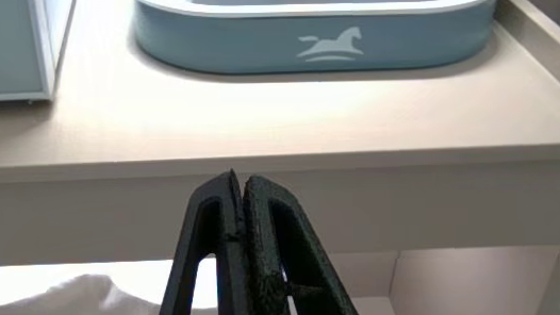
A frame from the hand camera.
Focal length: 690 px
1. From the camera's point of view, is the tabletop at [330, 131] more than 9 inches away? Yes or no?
Yes
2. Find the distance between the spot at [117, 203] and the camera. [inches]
About 20.1 inches
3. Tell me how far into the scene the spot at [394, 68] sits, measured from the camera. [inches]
About 24.9 inches
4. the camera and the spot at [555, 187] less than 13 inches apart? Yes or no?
No
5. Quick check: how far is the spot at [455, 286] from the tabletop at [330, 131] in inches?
About 14.7 inches
